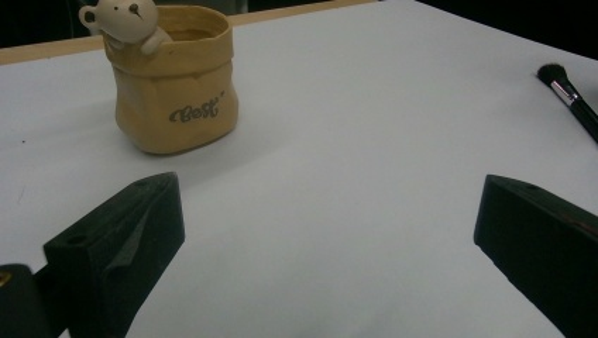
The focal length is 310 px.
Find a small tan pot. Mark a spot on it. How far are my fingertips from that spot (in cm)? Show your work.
Where the fingertips would meet: pixel (325, 189), depth ≈ 11.4 cm
Small tan pot: pixel (177, 102), depth ≈ 18.8 cm
Forward = object depth − fingertip depth = 18.8 − 11.4 = 7.4 cm
Right of the fingertips ≈ -8.5 cm
Down from the fingertips ≈ -4.9 cm
Distance = √(forward² + right² + down²) = √(7.4² + (-8.5)² + (-4.9)²) = 12.3 cm
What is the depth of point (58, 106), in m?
0.24
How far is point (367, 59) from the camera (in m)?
0.37
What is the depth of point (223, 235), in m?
0.17
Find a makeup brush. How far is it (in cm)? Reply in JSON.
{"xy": [550, 73], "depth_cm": 34.8}
